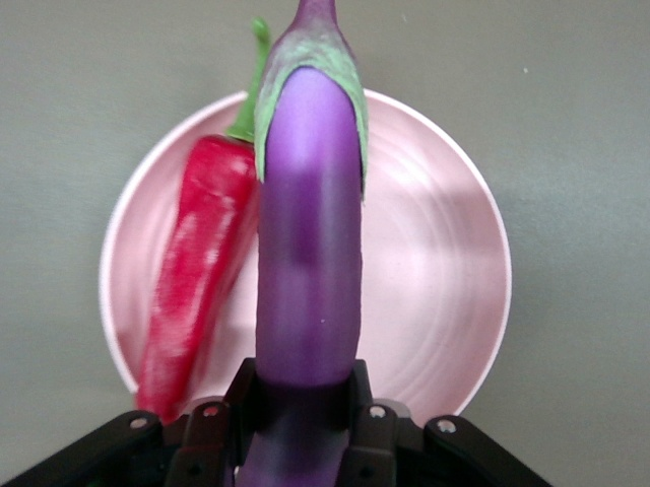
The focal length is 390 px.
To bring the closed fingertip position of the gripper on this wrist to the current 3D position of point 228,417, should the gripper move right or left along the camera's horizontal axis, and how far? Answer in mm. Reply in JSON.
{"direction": "left", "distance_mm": 19}

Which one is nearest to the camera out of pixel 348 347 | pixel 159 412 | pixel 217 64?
pixel 348 347

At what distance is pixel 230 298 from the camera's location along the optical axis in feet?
0.696

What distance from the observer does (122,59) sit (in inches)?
7.83

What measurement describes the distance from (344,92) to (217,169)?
2.96 inches

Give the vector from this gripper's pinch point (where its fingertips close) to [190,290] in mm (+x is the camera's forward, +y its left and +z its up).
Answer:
(11, 51, 43)

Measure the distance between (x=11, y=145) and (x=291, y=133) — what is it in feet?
0.567

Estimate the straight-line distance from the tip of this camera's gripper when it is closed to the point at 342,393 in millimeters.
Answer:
37

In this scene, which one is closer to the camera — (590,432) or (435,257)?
(435,257)

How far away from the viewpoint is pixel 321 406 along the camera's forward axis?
0.129 m

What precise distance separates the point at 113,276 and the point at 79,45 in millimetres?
119

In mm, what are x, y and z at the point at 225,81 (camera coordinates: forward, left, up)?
(204, 53, 87)

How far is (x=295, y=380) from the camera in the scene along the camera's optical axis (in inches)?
4.98

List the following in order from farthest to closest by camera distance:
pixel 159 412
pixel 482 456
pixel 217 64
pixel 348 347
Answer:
pixel 217 64, pixel 159 412, pixel 348 347, pixel 482 456

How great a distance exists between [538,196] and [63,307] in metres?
0.272

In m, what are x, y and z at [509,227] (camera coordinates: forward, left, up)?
(0.227, -0.105, 0.012)

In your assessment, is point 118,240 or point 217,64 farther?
point 217,64

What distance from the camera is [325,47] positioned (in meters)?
0.116

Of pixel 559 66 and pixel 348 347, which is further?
pixel 559 66

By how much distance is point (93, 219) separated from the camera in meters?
0.206

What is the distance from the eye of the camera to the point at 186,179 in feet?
0.565

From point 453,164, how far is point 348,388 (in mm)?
119

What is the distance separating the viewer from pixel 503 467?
93 millimetres

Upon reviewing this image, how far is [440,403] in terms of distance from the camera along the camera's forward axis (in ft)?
0.696

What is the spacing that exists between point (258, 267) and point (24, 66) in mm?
172

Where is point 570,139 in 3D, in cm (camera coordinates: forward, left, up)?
(22.5, -13.9, 6.2)

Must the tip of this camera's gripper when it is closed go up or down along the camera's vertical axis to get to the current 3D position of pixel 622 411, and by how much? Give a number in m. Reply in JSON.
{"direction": "down", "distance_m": 0.041}
